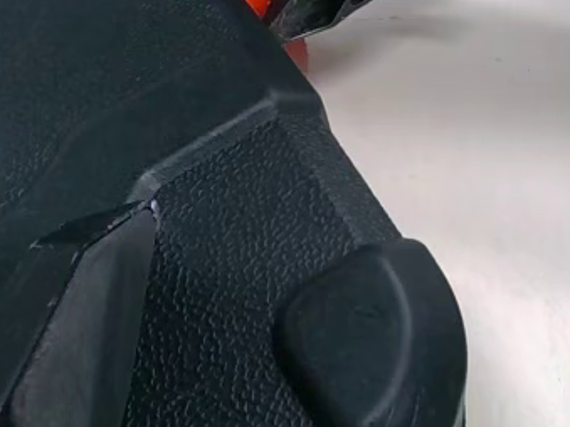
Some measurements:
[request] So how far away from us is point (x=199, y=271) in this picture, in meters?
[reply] 0.105 meters
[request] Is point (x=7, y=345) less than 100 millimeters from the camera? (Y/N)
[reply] Y
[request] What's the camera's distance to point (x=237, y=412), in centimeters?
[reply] 9.3 centimeters
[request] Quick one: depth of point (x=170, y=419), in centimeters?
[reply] 9.4 centimeters
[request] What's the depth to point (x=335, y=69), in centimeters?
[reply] 19.3 centimeters
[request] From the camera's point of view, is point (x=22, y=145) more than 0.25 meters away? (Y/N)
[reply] N
